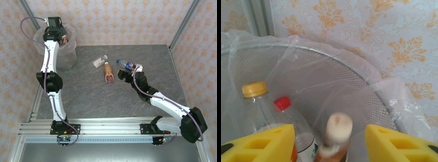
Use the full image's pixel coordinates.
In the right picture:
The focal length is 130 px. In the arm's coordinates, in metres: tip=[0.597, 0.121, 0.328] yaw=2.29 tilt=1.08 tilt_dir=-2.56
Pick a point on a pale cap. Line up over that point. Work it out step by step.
Pale cap: pixel (334, 135)
Going straight down, the gripper lands at: (305, 157)
Gap right in the image: about 0.014 m
Gap up in the image: about 0.006 m
Image right, in the arm's axes = (cos(yaw), sin(yaw)) = (cos(2.29), sin(2.29)) = (-0.659, 0.752)
Image up, in the arm's axes = (-sin(yaw), cos(yaw)) = (-0.752, -0.659)
Move = gap right * image right + gap up * image up = 0.014 * (-0.659, 0.752) + 0.006 * (-0.752, -0.659) = (-0.014, 0.007) m
Target = tip + move = (0.597, 0.121) + (-0.014, 0.007) = (0.583, 0.128) m
Distance to move = sqrt((-0.014)^2 + 0.007^2) = 0.016 m
Already lined up (within 0.02 m)? 0.016 < 0.02, so yes
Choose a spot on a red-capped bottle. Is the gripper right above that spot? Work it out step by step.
Red-capped bottle: pixel (281, 103)
Going straight down, the gripper lands at: (305, 157)
Gap right in the image: about -0.056 m
Gap up in the image: about 0.083 m
Image right, in the arm's axes = (cos(yaw), sin(yaw)) = (cos(2.29), sin(2.29)) = (-0.659, 0.752)
Image up, in the arm's axes = (-sin(yaw), cos(yaw)) = (-0.752, -0.659)
Move = gap right * image right + gap up * image up = -0.056 * (-0.659, 0.752) + 0.083 * (-0.752, -0.659) = (-0.026, -0.097) m
Target = tip + move = (0.597, 0.121) + (-0.026, -0.097) = (0.571, 0.024) m
Distance to move = sqrt((-0.026)^2 + (-0.097)^2) = 0.100 m
Lined up (within 0.02 m)? 0.100 >= 0.02, so no
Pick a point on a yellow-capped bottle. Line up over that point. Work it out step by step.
Yellow-capped bottle: pixel (254, 89)
Going straight down, the gripper lands at: (305, 157)
Gap right in the image: about -0.088 m
Gap up in the image: about 0.074 m
Image right, in the arm's axes = (cos(yaw), sin(yaw)) = (cos(2.29), sin(2.29)) = (-0.659, 0.752)
Image up, in the arm's axes = (-sin(yaw), cos(yaw)) = (-0.752, -0.659)
Move = gap right * image right + gap up * image up = -0.088 * (-0.659, 0.752) + 0.074 * (-0.752, -0.659) = (0.002, -0.115) m
Target = tip + move = (0.597, 0.121) + (0.002, -0.115) = (0.599, 0.006) m
Distance to move = sqrt(0.002^2 + (-0.115)^2) = 0.115 m
Already lined up (within 0.02 m)? 0.115 >= 0.02, so no
